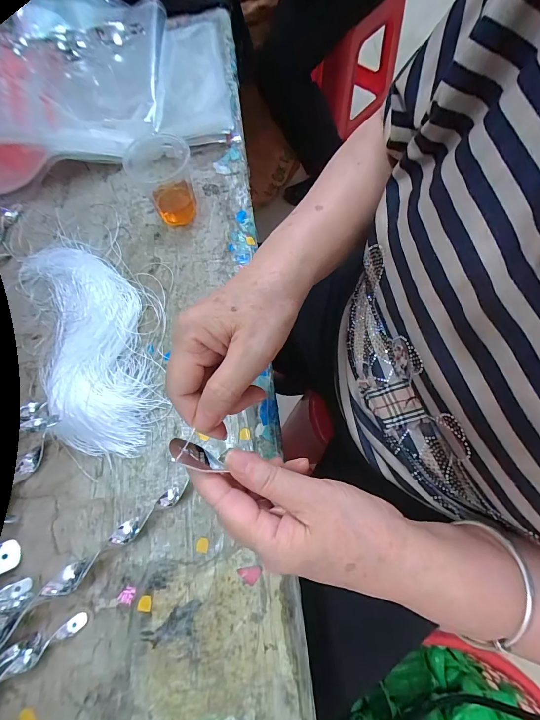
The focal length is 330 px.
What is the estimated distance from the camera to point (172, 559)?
0.282m

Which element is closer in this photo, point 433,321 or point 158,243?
point 433,321

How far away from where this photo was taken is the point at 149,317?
358 mm

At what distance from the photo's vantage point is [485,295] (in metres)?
0.178

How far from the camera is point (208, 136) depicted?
0.419 m

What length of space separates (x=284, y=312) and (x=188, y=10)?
23.89 inches

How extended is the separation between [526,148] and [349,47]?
3.224 feet

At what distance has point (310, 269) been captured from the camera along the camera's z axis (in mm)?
216

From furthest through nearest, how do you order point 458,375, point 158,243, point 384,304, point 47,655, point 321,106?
point 321,106 > point 158,243 > point 47,655 > point 384,304 > point 458,375

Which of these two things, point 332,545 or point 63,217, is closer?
point 332,545

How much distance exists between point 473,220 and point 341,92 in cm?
109.7

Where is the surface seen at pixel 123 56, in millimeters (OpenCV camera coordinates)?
(-209, -432, 468)

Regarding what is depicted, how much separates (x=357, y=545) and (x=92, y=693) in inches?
10.29

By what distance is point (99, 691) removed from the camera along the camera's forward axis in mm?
255

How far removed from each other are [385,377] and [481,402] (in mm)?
82

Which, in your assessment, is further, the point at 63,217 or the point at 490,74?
the point at 63,217

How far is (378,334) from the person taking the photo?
26.9 cm

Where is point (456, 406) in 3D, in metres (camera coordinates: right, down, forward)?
(0.111, 0.027, 0.195)

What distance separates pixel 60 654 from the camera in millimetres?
263

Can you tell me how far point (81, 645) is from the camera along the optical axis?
26.5 cm

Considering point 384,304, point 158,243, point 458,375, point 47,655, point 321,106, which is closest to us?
point 458,375

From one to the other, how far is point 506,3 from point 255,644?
0.424 m

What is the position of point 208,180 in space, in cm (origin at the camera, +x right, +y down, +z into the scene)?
(-7.9, -22.8, 41.7)
